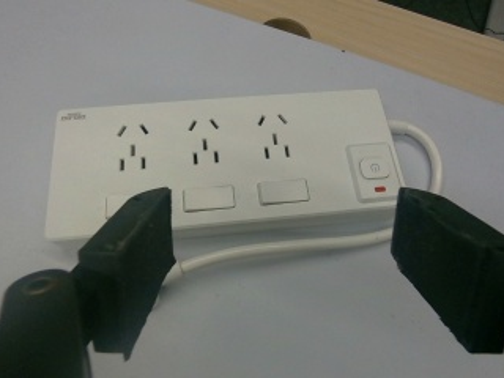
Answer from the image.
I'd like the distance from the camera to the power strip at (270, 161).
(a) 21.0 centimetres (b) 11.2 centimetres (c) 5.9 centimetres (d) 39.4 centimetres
a
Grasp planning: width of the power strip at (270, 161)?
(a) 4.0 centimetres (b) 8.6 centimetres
b
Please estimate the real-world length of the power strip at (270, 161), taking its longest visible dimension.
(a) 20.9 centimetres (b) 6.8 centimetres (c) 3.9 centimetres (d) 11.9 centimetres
a
